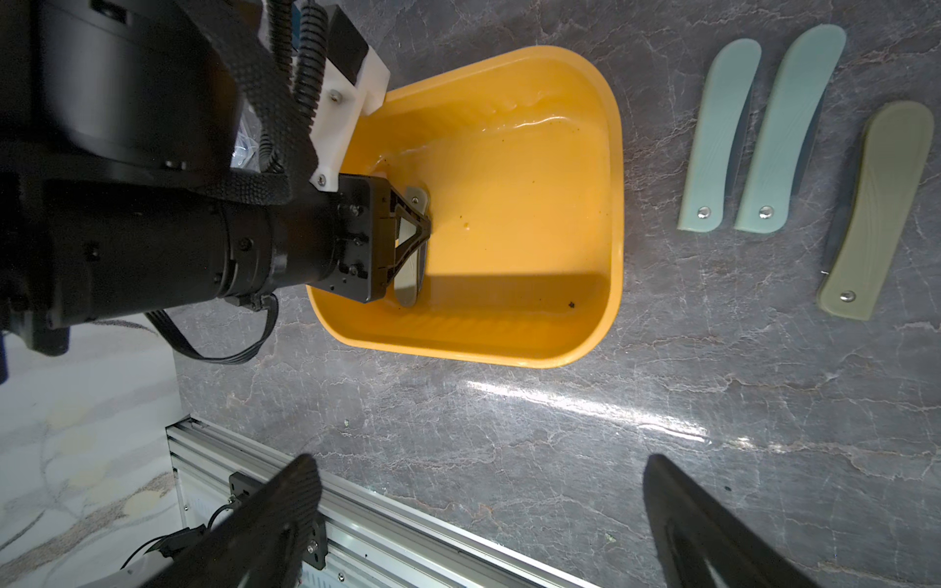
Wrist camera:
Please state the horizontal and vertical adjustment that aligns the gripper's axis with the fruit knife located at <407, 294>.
66 millimetres to the left / 53 millimetres down
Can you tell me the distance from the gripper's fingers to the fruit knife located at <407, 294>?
221 millimetres
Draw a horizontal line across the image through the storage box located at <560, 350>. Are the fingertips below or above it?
below
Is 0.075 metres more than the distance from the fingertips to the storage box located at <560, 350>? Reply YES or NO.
NO
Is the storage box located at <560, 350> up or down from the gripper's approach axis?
down
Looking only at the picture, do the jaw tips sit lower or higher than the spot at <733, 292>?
lower
